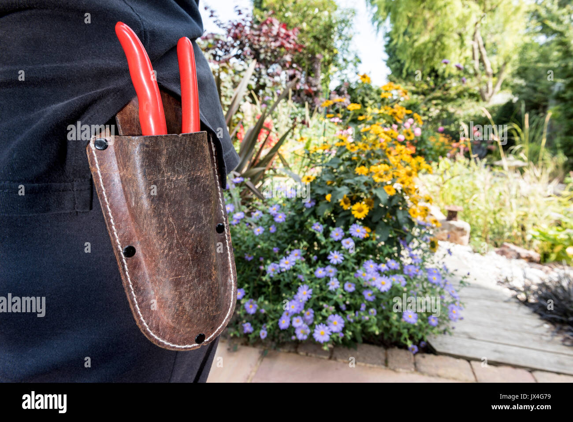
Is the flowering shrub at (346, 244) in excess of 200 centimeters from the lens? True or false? false
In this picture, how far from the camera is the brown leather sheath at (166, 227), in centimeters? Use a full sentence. The depth of the brown leather sheath at (166, 227) is 34.2 centimeters.
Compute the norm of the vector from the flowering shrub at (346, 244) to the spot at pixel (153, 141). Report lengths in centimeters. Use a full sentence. The segment joining the flowering shrub at (346, 244) and the spot at pixel (153, 141) has a length of 87.8 centimeters.
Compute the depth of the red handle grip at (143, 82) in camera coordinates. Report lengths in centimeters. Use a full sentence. The red handle grip at (143, 82) sits 33.5 centimeters from the camera.
